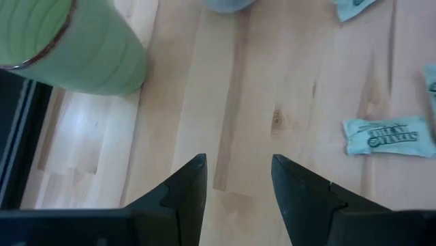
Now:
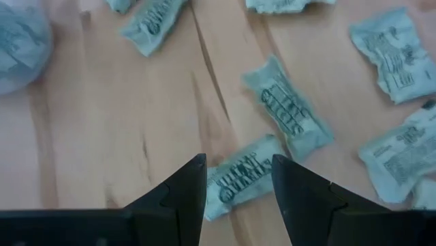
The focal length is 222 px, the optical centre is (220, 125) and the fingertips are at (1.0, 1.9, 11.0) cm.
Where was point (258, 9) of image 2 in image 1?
out of view
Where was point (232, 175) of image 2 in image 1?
[383, 132]
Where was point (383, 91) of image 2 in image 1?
out of view
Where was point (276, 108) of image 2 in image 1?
out of view
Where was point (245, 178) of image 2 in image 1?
[393, 137]
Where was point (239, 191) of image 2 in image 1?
[384, 144]
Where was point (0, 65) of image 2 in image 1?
out of view
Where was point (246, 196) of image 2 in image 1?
[387, 149]
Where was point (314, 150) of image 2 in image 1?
out of view
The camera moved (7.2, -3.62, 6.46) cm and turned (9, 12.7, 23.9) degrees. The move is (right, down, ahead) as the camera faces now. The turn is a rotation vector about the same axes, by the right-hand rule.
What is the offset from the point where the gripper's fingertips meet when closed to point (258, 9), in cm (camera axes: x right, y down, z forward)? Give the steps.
Same point in image 1: out of view, so can't triangulate
Depth by eye ≈ 14.4 cm
Right of the camera = (x − centre x) × depth / focal length = (258 − 220) × 14.4 / 222 = 2.5 cm
Down from the camera = (y − centre y) × depth / focal length = (9 − 125) × 14.4 / 222 = -7.5 cm
Offset = (right, down, depth) − fingertips = (2.5, -7.5, 14.4) − (1.0, 1.9, 11.0) = (1.5, -9.4, 3.4) cm
Would the fingertips close on that exact spot? no
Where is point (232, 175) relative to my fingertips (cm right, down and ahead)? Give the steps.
Same point in image 1: (383, 132)
Lens distortion: small
With the camera's turn undone = (383, 132) rotated by (-9, -12.7, -23.9) degrees = (315, 114)
Parallax in x = 315 − 232 = 83 px
Pixels from centre = 315 − 220 = 95 px
Depth = (focal length × move right − pixels from centre × move ahead) / parallax = (222 × 7.2 − 95 × 6.46) / 83 = (1598.4 − 613.7) / 83 = 984.7 / 83 = 11.9 cm
Right of the camera = (x − centre x) × depth / focal length = (232 − 220) × 11.9 / 222 = 0.6 cm
Down from the camera = (y − centre y) × depth / focal length = (175 − 125) × 11.9 / 222 = 2.7 cm
Offset = (right, down, depth) − fingertips = (0.6, 2.7, 11.9) − (1.0, 1.9, 11.0) = (-0.4, 0.8, 0.9) cm
Would the fingertips close on that exact spot? maybe
